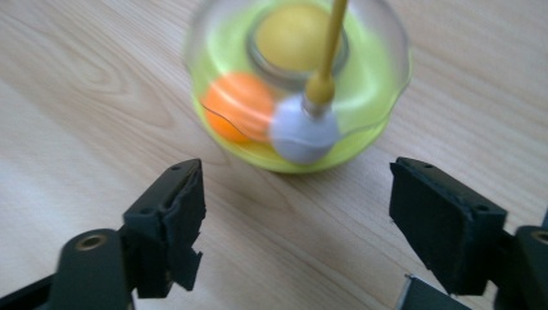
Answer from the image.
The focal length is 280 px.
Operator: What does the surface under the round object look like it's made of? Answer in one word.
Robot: Wood
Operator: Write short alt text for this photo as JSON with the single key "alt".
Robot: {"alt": "Black gripper fingers near a clear and green round object holding colourful rounded pieces on a light wood-grain surface"}
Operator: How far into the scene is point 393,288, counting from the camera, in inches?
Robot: about 4.9 inches
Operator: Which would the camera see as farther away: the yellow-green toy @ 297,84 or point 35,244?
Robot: point 35,244
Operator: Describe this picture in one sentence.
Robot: Two dark gripper fingers point toward a round, clear and yellow-green object with orange, white and yellow rounded pieces in it and a yellow stick, on a pale wood-grain surface.
